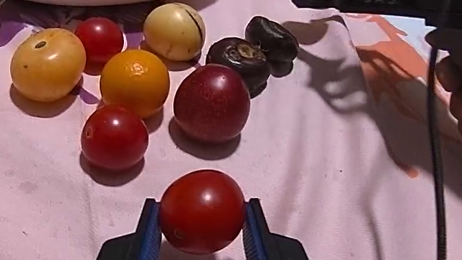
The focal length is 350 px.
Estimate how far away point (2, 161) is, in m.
0.148
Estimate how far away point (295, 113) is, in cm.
20.9
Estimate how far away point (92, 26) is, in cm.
19.7
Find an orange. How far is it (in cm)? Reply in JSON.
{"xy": [134, 78], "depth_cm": 16.5}
